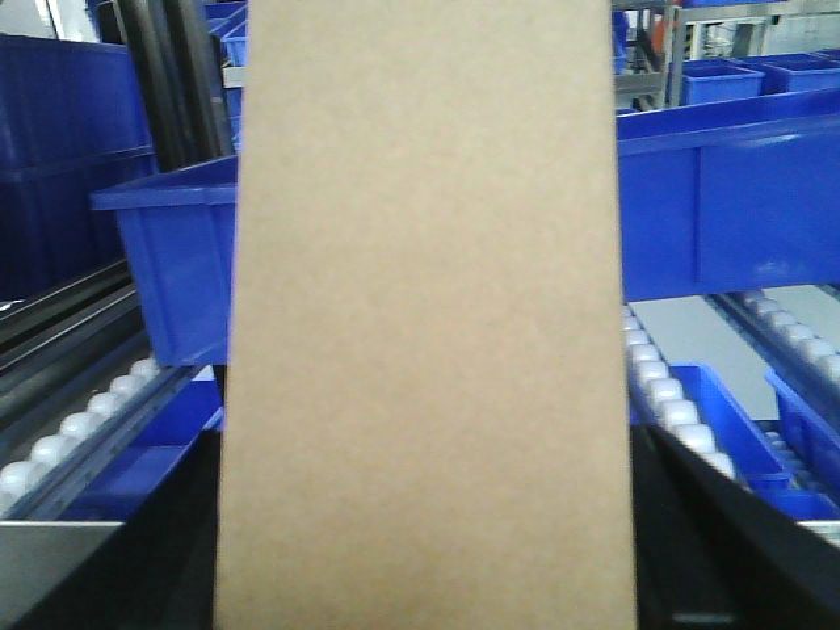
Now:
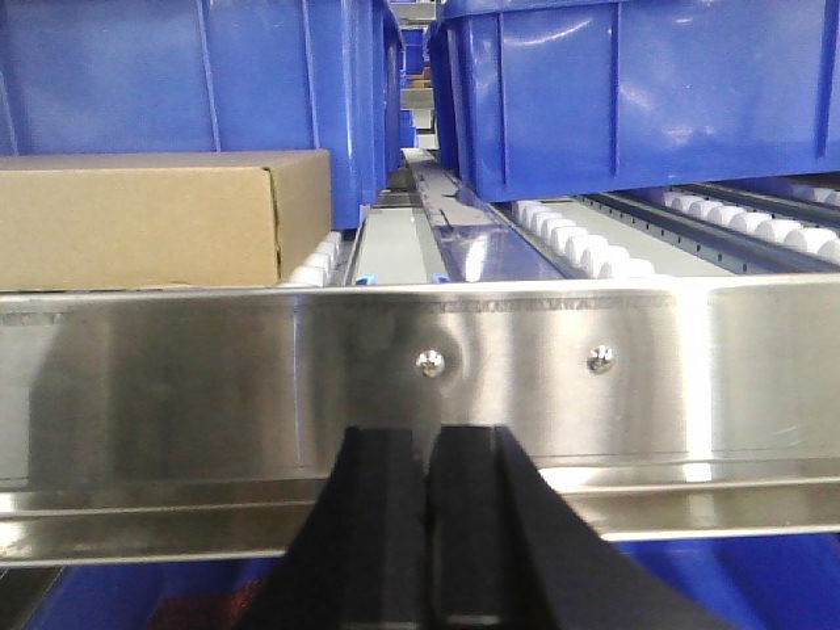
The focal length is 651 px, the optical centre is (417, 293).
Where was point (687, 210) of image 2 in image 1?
[763, 312]
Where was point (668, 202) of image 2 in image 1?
[748, 298]
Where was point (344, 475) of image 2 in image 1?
on the gripper
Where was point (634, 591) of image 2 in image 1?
on the gripper
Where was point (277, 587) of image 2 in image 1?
on the gripper
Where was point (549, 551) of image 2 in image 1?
on the gripper
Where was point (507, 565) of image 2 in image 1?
on the gripper
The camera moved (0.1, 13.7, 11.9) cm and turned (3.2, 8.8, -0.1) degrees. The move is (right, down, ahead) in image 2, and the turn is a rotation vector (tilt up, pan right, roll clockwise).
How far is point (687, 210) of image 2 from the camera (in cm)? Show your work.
In image 1: (763, 312)
Lens distortion: small
Corrected for the turn = (763, 312) rotated by (-3.2, -8.8, 0.1) degrees = (644, 347)
Shift in y = 347 - 210 = 137 px
Pixels from centre = 347 - 293 = 54 px
Depth = (focal length * move down - pixels from centre * move ahead) / shift = (651 * 13.7 - 54 * 11.9) / 137 = (8918.7 - 642.6) / 137 = 8276.1 / 137 = 60.4 cm
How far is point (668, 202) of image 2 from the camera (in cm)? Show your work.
In image 1: (748, 298)
Lens distortion: small
Corrected for the turn = (748, 298) rotated by (-3.2, -8.8, 0.1) degrees = (631, 334)
Shift in y = 334 - 202 = 132 px
Pixels from centre = 334 - 293 = 41 px
Depth = (focal length * move down - pixels from centre * move ahead) / shift = (651 * 13.7 - 41 * 11.9) / 132 = (8918.7 - 487.9) / 132 = 8430.8 / 132 = 63.9 cm
